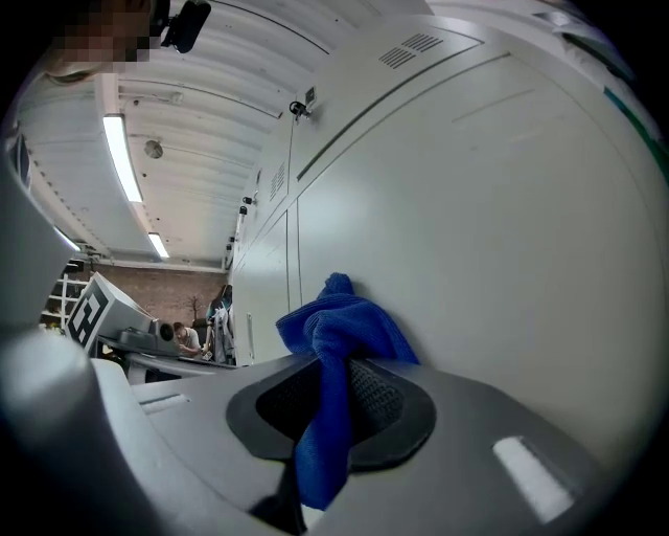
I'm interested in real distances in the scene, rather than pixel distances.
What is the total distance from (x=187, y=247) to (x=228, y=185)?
2379 mm

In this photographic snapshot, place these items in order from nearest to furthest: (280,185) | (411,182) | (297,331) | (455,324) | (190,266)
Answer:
(455,324)
(411,182)
(297,331)
(280,185)
(190,266)

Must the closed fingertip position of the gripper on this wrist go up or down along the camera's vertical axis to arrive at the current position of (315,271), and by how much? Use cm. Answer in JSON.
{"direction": "up", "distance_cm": 5.2}

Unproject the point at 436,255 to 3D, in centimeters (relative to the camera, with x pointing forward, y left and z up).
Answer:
(7.4, -5.3, 0.8)

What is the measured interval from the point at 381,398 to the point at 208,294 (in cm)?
493.1

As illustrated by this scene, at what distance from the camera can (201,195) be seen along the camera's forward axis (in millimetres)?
1715

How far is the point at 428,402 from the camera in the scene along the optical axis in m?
0.042

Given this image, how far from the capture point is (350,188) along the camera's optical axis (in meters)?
0.124

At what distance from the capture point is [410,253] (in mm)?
85

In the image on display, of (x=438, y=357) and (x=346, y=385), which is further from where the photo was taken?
(x=346, y=385)

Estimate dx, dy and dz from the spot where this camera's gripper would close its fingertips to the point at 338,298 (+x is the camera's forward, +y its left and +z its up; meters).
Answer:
(0.005, -0.010, 0.033)

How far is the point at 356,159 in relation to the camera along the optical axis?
12.1cm

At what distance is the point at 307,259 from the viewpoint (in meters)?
0.165

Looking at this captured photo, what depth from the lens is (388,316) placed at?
9.4 centimetres

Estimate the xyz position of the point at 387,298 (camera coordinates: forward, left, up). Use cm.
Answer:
(9.4, -3.3, -1.7)

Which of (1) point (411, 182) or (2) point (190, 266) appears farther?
(2) point (190, 266)

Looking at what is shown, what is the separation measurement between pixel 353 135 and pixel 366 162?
46 mm

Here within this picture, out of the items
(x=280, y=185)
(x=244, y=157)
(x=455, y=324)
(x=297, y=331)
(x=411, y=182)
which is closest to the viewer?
(x=455, y=324)

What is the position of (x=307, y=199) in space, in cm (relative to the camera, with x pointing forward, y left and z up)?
(17.5, 3.1, 8.4)

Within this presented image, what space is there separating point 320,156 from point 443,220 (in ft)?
0.536

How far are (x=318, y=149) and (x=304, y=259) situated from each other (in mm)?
142

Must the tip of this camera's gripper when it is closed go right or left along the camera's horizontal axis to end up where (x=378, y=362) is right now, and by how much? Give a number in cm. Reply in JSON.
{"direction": "right", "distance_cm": 3.3}

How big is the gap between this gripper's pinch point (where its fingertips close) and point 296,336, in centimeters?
2.7

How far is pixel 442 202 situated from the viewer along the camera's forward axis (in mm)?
71

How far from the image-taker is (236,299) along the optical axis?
508 millimetres

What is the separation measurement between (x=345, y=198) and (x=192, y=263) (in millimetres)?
4878

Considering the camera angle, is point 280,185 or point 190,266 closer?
point 280,185
